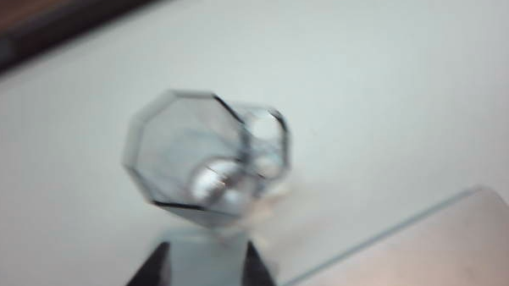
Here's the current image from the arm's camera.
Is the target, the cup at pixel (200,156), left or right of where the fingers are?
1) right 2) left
2
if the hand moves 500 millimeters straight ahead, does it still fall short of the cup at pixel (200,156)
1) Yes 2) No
2
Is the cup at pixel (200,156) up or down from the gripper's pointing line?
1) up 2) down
2
